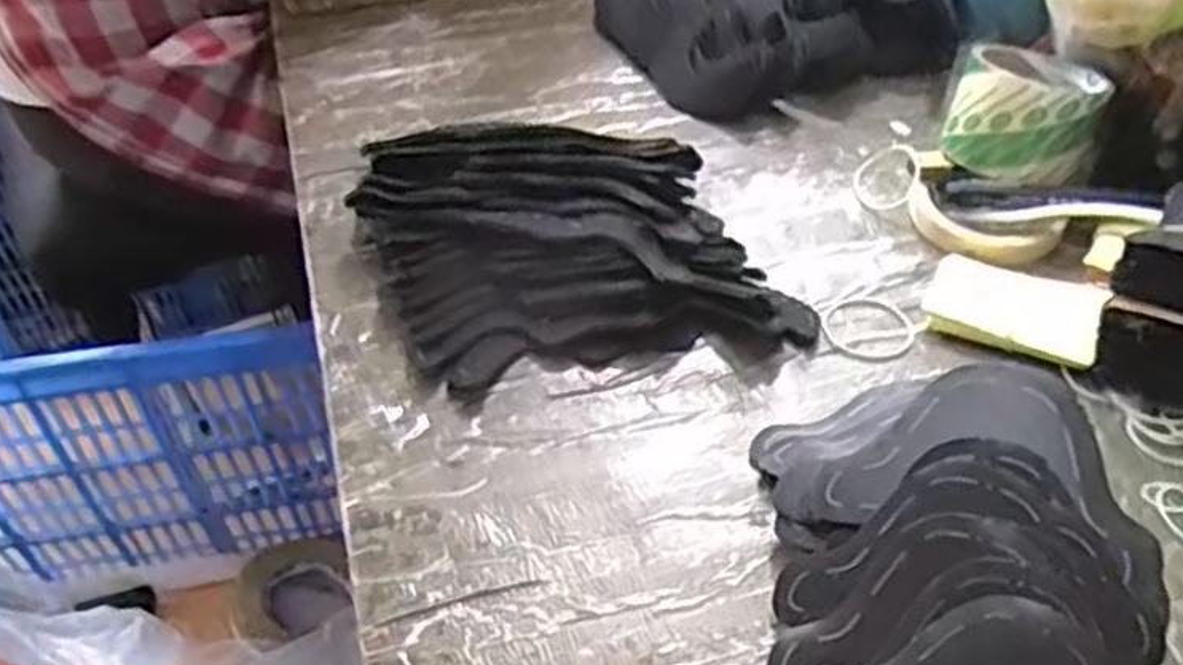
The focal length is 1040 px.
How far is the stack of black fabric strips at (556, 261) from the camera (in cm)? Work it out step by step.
Edges: (417, 375), (815, 314)
Real size ≈ 23.4 cm
Size in pixels = sqrt((815 - 417)^2 + (375 - 314)^2) = 403 px
Distance = focal length * real size / size in pixels = 1040 * 23.4 / 403 = 60.4 cm
